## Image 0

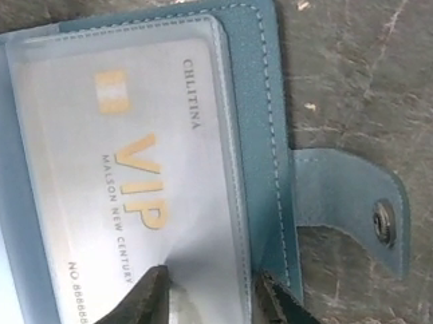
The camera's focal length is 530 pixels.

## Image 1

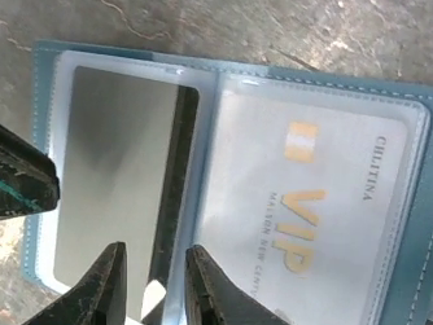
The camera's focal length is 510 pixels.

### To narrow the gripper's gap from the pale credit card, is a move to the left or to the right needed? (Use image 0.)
left

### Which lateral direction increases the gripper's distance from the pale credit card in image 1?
left

